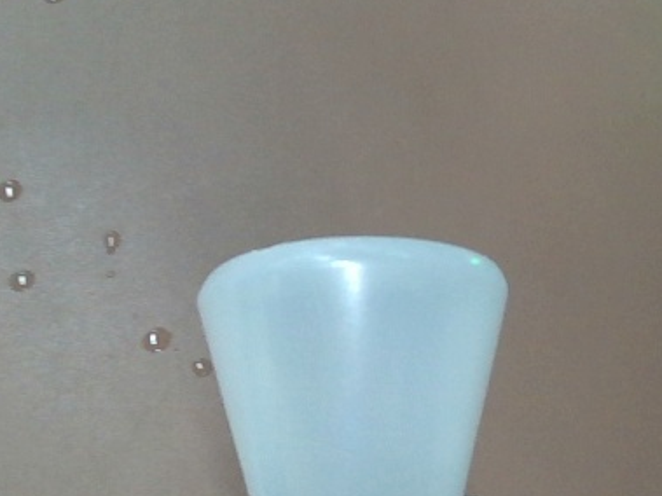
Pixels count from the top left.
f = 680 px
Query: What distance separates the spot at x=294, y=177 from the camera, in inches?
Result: 14.5 in or so.
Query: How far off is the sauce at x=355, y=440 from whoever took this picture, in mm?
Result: Looks like 129 mm.
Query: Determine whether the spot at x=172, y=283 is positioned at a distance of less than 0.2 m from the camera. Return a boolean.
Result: False
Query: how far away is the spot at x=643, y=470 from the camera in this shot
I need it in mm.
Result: The depth is 340 mm.
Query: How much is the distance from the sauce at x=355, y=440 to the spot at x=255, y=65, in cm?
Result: approx 29.8 cm
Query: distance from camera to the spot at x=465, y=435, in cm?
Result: Around 13.7 cm.
